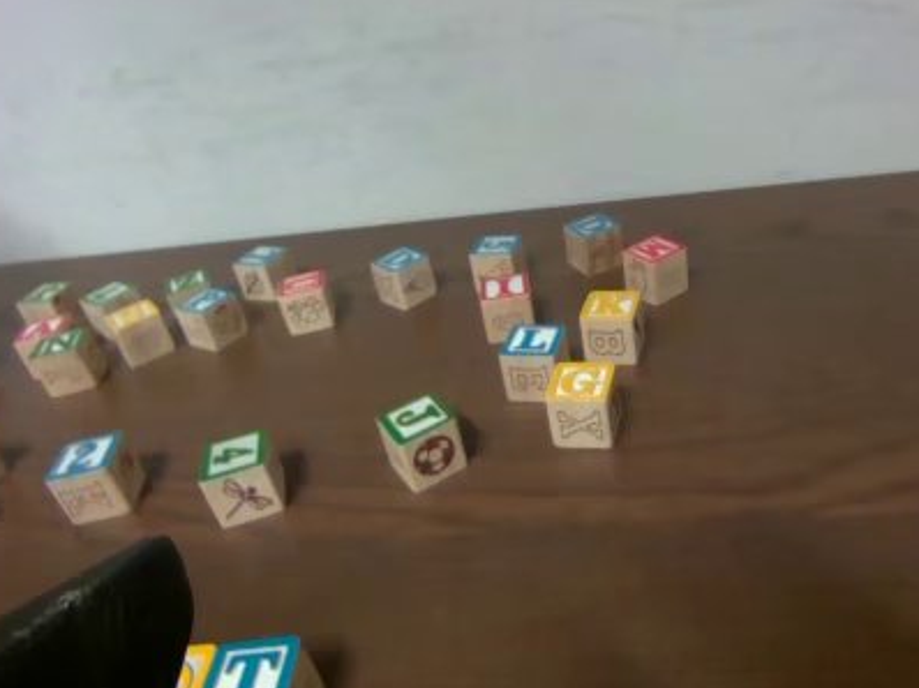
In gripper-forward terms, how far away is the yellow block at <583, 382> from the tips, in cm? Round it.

24 cm along the approach axis.

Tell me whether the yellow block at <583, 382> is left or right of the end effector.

Hmm, right.

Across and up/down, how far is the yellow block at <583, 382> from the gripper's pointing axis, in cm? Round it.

The gripper should go 1 cm right and 10 cm down.

